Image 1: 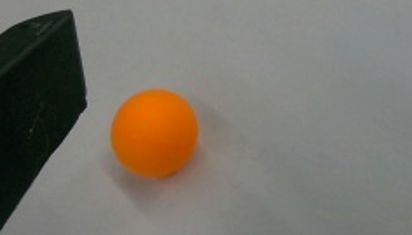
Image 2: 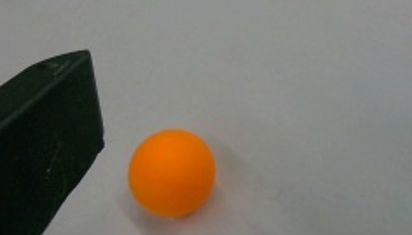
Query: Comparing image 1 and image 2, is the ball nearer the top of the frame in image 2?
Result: no
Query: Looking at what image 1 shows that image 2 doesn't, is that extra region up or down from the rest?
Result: down
